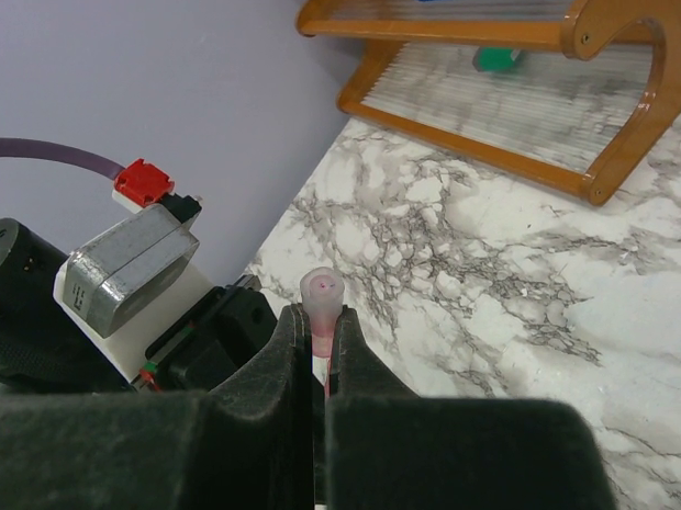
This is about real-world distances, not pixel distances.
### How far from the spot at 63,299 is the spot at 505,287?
Approximately 36.7 centimeters.

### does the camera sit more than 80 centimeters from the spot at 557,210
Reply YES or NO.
NO

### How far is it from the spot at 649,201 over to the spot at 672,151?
Roughly 5.0 centimeters.

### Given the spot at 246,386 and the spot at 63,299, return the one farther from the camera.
The spot at 63,299 is farther.

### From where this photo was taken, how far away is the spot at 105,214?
Looks like 66.2 centimeters.

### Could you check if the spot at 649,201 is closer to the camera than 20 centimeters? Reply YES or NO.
NO

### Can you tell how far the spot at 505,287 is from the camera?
It's 41.4 centimeters away.

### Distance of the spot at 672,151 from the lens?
Roughly 36.8 centimeters.

